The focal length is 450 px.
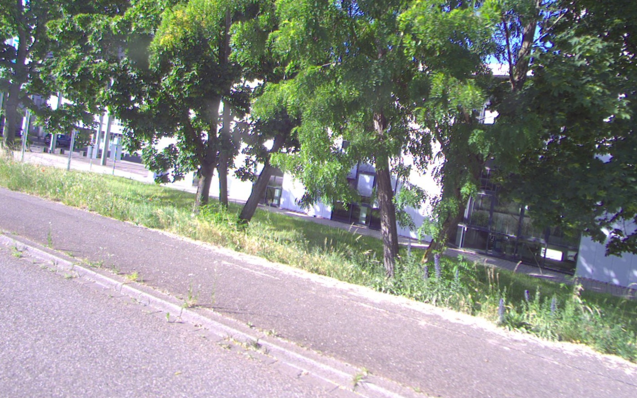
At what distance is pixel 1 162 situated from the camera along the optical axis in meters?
13.9

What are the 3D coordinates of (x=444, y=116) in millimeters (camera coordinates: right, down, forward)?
(1390, -877, 4847)

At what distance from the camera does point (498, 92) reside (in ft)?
23.6

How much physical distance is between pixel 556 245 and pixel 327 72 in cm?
2015

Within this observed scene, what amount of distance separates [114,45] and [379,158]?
794 centimetres

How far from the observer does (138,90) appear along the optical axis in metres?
10.1

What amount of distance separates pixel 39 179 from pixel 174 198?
11.6 metres

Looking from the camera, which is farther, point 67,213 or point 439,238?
point 67,213

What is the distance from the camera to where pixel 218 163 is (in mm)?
13412

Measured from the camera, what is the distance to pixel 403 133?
26.6ft

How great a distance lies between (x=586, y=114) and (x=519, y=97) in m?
1.70

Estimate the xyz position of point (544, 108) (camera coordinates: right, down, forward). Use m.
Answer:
(2.85, -1.09, 5.49)

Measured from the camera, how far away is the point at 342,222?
24127 mm

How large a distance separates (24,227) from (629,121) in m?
8.80

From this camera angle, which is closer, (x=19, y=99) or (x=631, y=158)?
(x=631, y=158)

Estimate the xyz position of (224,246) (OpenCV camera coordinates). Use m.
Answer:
(-1.70, 0.83, 8.21)

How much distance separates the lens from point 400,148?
25.8 feet

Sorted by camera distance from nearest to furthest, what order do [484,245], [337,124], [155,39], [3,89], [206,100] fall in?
1. [155,39]
2. [337,124]
3. [206,100]
4. [3,89]
5. [484,245]

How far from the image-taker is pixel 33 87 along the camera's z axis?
20.2 metres

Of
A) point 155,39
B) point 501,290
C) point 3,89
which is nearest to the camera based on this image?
point 155,39

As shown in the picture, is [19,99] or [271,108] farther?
[19,99]

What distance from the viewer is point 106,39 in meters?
10.1

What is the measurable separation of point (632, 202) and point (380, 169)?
377 cm
